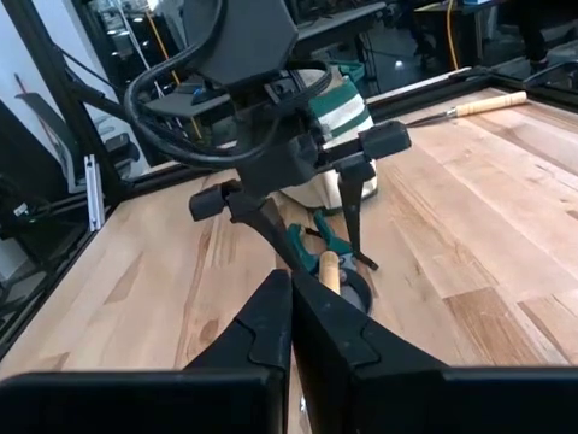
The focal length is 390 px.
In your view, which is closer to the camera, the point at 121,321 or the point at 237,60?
the point at 237,60

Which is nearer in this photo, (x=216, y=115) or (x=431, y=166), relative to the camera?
(x=431, y=166)

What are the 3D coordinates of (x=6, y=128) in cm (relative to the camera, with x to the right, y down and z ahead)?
(-190.9, -59.9, 246.1)

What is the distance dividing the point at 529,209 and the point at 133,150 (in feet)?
9.320

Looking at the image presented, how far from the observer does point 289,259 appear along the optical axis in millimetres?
345

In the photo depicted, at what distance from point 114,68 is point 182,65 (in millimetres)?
3670

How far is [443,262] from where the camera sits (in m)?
0.350

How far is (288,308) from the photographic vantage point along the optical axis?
8.0 cm

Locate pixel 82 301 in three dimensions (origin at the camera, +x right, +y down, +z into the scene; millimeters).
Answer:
(-258, 106, 465)

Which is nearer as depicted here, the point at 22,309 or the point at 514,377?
the point at 514,377

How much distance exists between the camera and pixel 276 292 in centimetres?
8.8

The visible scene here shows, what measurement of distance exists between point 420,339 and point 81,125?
0.673m

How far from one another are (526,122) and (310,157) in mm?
423

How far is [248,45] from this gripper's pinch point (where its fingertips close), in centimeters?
16.6

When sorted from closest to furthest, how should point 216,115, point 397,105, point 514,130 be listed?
point 514,130 → point 397,105 → point 216,115

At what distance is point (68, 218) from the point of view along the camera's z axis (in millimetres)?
783

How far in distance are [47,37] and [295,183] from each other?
0.624 m

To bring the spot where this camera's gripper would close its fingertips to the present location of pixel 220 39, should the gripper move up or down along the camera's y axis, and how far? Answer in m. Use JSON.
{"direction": "up", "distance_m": 0.122}

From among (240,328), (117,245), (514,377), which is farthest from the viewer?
(117,245)

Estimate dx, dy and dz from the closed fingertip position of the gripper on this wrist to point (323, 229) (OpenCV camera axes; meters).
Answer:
(0.034, -0.005, 0.306)

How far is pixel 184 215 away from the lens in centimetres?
61.0

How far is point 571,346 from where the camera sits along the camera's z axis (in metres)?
0.252

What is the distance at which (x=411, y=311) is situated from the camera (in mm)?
312

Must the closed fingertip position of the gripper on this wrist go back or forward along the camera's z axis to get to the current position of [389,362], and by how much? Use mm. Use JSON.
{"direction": "back", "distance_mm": 50}

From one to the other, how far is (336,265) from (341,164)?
90mm

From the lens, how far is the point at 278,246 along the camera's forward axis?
0.337 metres

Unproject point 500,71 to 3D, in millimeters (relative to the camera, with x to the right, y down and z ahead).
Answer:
(369, -255, 708)
